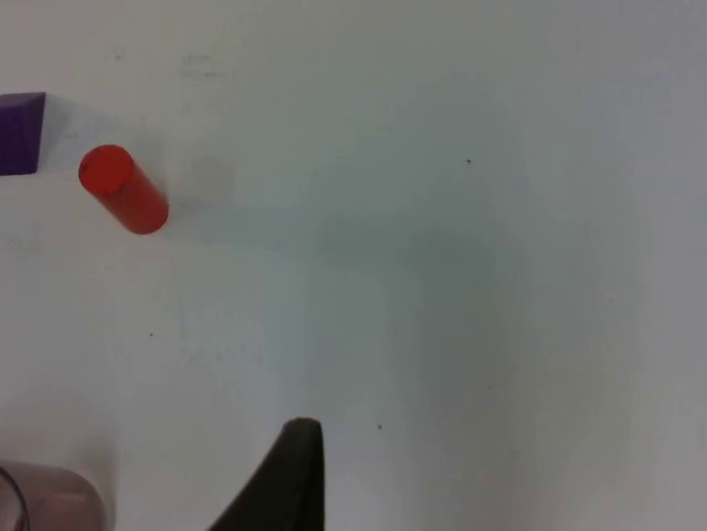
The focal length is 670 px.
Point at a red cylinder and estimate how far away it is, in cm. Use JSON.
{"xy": [124, 189], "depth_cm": 35.7}
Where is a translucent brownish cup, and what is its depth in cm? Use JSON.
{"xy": [54, 497], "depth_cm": 29.7}
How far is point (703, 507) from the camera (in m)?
0.346
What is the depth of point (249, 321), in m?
0.388
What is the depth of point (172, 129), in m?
0.431
